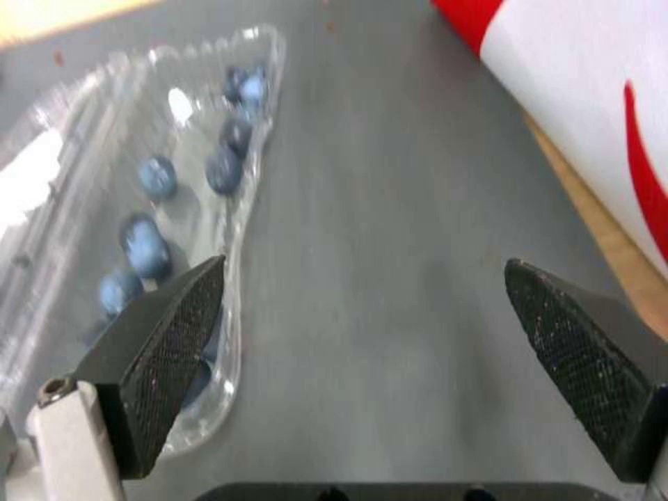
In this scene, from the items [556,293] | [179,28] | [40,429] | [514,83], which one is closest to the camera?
[40,429]

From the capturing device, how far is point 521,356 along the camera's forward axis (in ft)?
0.441

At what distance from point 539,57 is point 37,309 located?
284 mm

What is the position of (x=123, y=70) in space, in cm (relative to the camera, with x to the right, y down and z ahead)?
(-19.1, -12.5, 30.2)

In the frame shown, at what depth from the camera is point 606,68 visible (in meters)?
0.123

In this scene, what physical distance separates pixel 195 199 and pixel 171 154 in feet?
0.148

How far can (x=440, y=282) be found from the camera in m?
0.156

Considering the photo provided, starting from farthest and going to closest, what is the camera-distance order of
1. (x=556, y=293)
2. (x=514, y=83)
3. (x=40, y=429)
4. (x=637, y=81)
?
(x=514, y=83) > (x=637, y=81) > (x=556, y=293) > (x=40, y=429)

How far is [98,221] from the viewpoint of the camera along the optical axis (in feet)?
0.709

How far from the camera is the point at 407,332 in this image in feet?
0.486

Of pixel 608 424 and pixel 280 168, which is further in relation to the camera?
pixel 280 168

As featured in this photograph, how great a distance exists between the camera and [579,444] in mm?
118

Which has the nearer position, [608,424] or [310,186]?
[608,424]

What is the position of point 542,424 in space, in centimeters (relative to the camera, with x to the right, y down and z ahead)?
(7.6, 4.7, 12.2)

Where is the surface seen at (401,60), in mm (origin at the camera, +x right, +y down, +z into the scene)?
(48, -104, 239)

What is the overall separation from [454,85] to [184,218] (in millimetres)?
182

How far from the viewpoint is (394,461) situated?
0.126m

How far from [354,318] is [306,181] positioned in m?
0.076

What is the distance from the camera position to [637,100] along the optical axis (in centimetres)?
11.5

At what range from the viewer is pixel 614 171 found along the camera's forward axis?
0.446 feet

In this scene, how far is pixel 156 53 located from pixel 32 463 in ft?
1.030

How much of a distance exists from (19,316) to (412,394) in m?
0.220

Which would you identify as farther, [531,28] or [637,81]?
[531,28]
